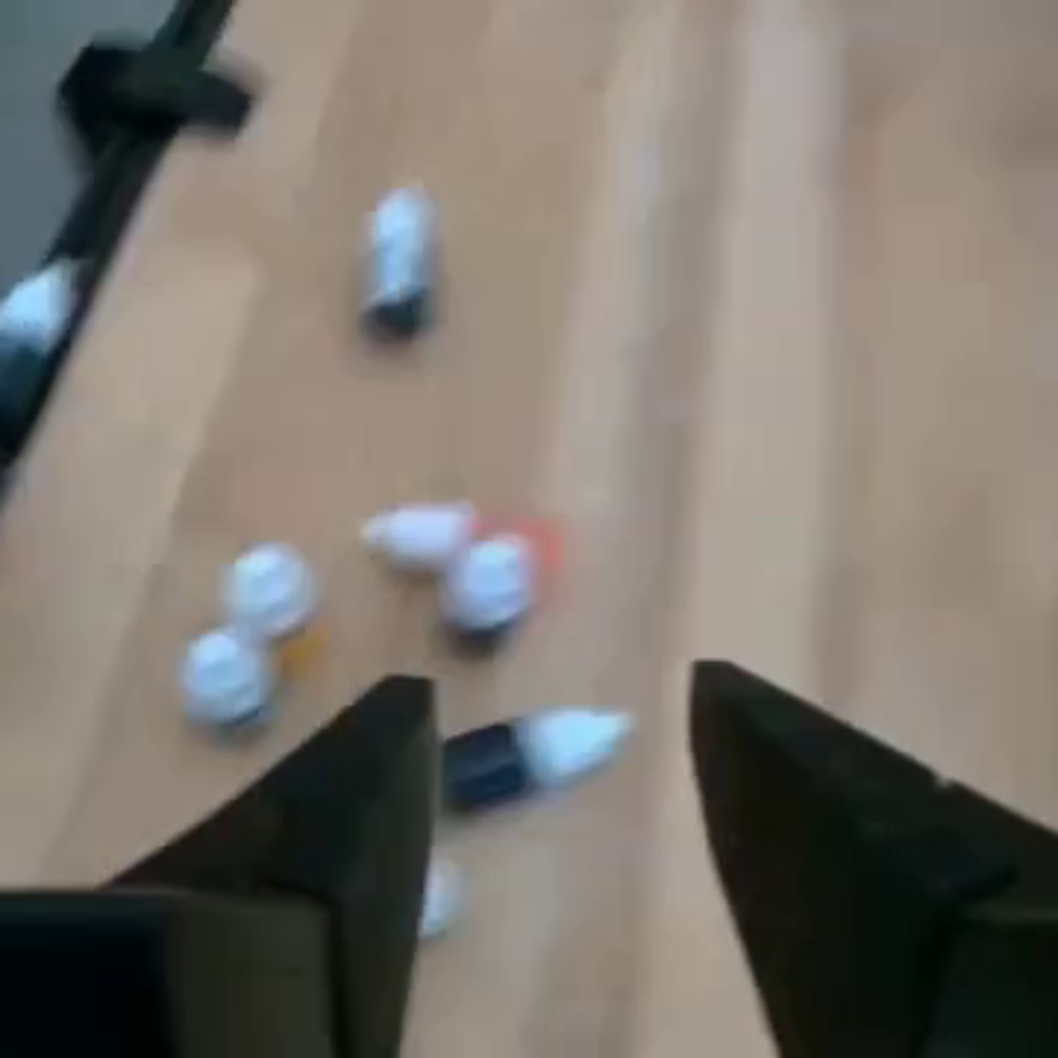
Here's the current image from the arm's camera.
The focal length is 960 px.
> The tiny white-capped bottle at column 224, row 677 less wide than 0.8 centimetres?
No.
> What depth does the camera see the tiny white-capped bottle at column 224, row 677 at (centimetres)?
Close to 20.0 centimetres.
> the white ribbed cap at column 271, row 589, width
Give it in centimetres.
I'd put it at 2.1 centimetres.
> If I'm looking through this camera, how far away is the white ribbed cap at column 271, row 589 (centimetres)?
20.8 centimetres.
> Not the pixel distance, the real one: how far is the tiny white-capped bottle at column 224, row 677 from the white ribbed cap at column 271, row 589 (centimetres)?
Estimated: 2.1 centimetres.
